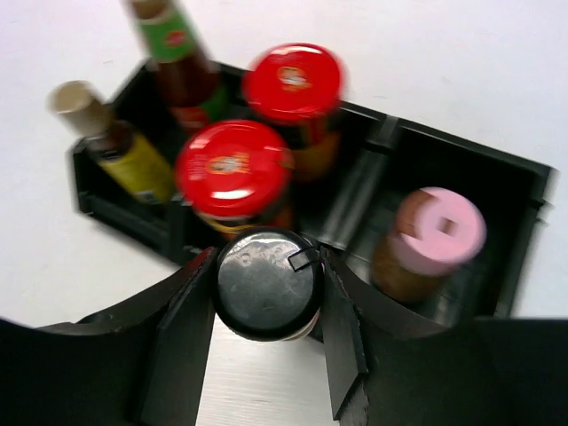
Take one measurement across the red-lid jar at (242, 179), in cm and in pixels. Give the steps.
Real size ≈ 6.8 cm
Edge pixels: (177, 179), (289, 179)
Apparent size = 289 − 177 = 112 px
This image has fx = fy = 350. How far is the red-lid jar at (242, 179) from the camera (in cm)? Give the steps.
Distance from the camera = focal length × real size ÷ apparent size = 350 × 6.8 ÷ 112 = 21.2 cm
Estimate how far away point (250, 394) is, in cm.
28.2
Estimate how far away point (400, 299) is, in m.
0.28
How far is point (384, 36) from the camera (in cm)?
41.6
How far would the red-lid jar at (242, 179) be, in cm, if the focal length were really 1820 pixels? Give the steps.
Distance from the camera = focal length × real size ÷ apparent size = 1820 × 6.8 ÷ 112 = 110.5 cm
